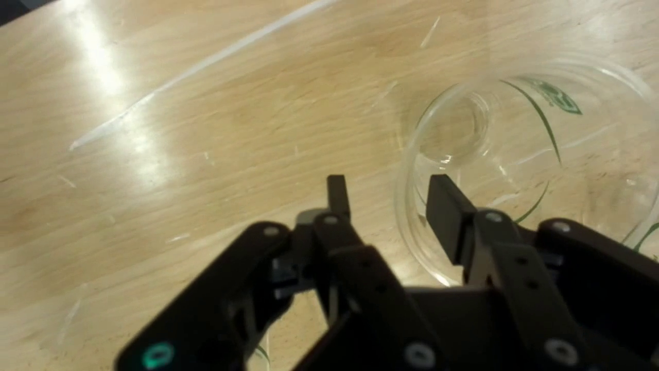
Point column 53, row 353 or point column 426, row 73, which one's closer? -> point column 426, row 73
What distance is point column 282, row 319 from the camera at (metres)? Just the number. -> 0.280
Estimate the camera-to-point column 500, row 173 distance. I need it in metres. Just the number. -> 0.246
